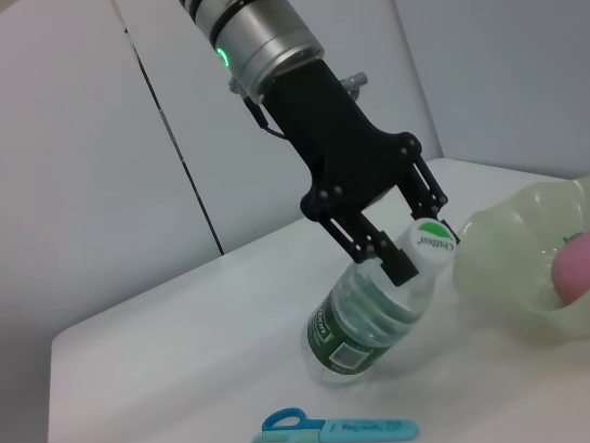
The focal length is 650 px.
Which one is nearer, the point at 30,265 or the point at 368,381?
the point at 368,381

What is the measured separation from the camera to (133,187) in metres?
0.877

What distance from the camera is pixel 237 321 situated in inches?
27.47

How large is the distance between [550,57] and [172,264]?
1.800 feet

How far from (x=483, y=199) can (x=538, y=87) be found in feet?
0.464

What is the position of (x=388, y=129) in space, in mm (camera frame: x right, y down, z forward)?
(137, -136, 959)

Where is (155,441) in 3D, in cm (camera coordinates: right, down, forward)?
(-11.2, 17.7, 54.1)

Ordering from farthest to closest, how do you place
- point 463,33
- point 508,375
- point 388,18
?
point 388,18, point 463,33, point 508,375

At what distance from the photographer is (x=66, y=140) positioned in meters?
0.838

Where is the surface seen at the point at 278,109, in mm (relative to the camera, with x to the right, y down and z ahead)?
(-10, -68, 399)

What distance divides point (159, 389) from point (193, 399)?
5.4 centimetres

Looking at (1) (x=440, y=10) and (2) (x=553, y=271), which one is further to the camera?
(1) (x=440, y=10)

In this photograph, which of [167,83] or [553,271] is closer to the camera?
[553,271]

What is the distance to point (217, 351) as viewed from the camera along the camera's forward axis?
2.129ft

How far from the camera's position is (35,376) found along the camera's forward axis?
0.880m

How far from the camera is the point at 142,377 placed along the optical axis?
655 mm

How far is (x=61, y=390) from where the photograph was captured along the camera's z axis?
2.279ft

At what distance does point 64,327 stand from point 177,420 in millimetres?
381

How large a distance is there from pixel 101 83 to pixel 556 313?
0.630m

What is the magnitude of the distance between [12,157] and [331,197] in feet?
1.891

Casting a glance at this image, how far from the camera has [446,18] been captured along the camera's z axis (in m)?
0.818

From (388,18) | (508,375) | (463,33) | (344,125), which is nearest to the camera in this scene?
(344,125)

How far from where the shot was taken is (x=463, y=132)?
2.953 feet
